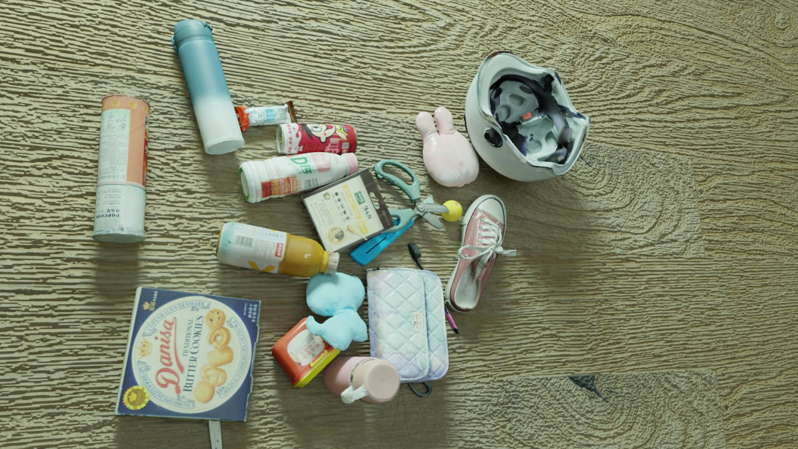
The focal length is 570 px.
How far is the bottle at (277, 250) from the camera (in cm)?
91.1
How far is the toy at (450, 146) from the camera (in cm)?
109.5
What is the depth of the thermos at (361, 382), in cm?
86.3
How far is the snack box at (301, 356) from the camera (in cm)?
90.4
